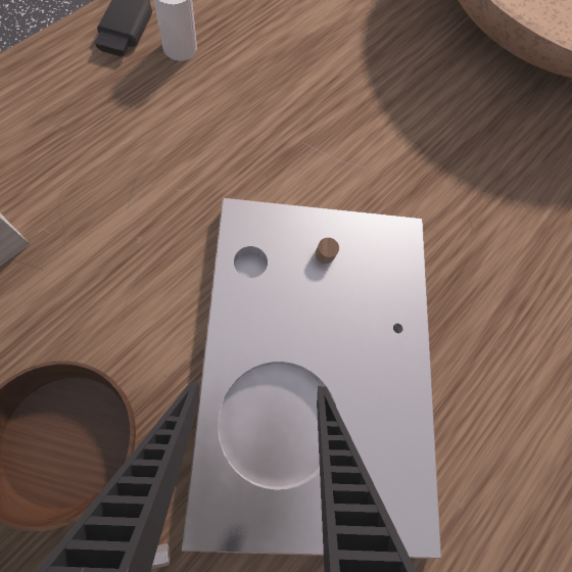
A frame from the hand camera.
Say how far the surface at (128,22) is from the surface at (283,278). around 15.0cm
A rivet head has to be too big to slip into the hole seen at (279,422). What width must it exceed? around 4.4cm
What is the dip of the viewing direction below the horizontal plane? around 71 degrees
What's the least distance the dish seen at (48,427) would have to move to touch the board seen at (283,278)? around 2.0cm
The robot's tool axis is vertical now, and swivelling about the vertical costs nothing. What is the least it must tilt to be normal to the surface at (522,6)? around 0 degrees
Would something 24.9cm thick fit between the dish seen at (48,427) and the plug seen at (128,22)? no
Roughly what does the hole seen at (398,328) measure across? around 0.4cm
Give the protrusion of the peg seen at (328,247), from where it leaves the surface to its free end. around 0.7cm
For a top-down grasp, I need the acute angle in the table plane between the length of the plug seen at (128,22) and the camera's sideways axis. around 77 degrees
